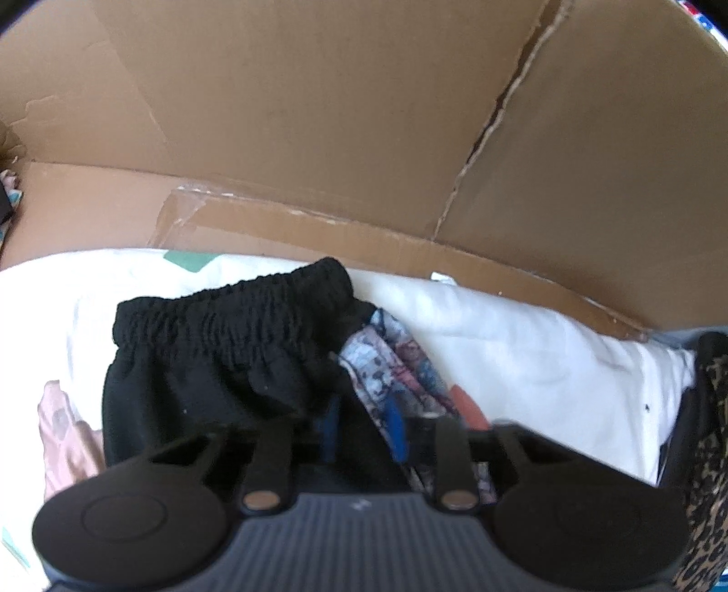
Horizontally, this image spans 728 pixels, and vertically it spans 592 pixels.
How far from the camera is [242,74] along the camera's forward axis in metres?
0.13

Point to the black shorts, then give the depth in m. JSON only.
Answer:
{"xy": [218, 345], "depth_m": 0.147}

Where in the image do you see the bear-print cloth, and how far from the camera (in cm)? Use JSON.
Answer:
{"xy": [391, 359], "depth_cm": 15.8}

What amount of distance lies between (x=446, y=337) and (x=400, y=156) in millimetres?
106

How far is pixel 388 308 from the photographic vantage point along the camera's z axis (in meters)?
0.20

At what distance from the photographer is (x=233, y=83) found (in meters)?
0.14

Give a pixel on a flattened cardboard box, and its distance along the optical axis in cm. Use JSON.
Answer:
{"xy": [318, 114], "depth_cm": 14.5}

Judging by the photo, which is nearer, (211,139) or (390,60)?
(390,60)

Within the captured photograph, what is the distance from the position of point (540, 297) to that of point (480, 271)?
5.1 cm

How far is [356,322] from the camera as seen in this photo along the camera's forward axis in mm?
172

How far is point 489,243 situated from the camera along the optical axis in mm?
193

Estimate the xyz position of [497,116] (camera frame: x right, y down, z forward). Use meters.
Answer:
(0.050, -0.074, 0.104)

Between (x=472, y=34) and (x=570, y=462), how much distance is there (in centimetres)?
12.7

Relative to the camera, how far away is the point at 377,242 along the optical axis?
232 millimetres

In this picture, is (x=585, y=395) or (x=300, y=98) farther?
(x=585, y=395)

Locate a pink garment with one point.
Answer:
(59, 428)

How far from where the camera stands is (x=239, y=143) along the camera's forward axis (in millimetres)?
192

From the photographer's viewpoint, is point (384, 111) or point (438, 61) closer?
point (438, 61)

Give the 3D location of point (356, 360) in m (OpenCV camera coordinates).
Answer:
(-0.003, 0.020, 0.160)

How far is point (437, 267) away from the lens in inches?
8.99

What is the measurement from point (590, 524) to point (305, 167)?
21.4 centimetres
